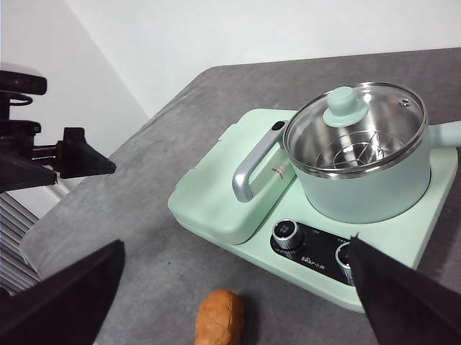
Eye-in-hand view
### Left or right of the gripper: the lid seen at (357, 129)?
Right, judging by the image.

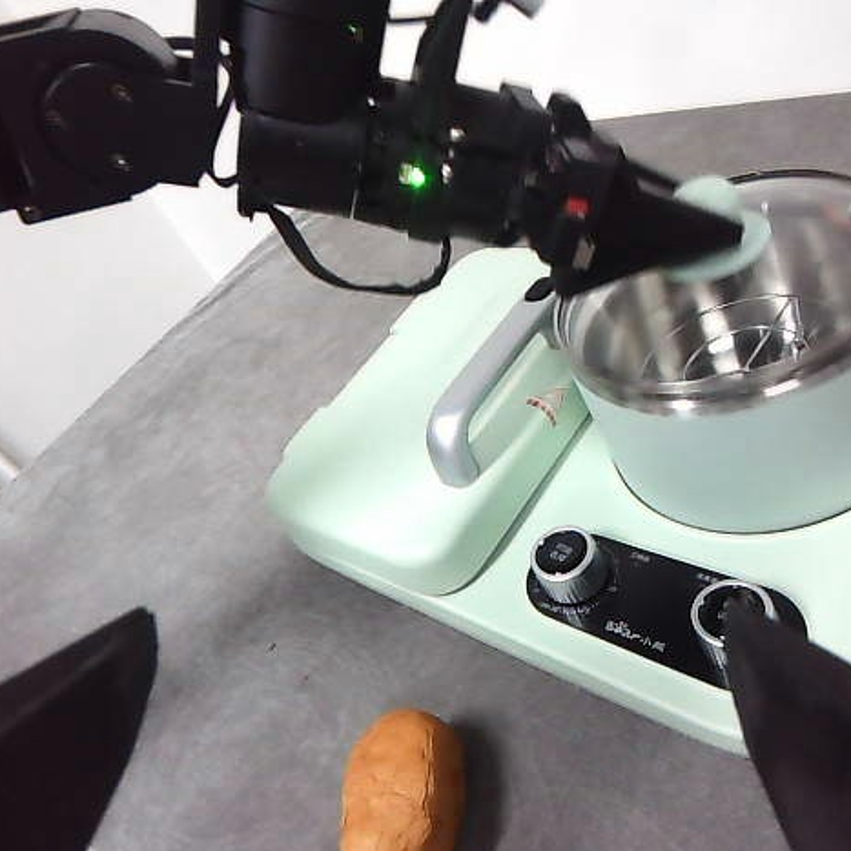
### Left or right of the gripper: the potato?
Left, judging by the image.

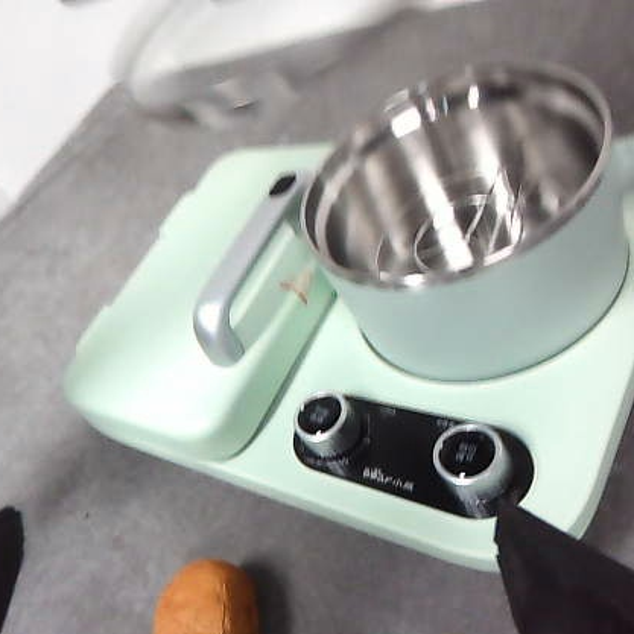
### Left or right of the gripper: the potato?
Left, judging by the image.

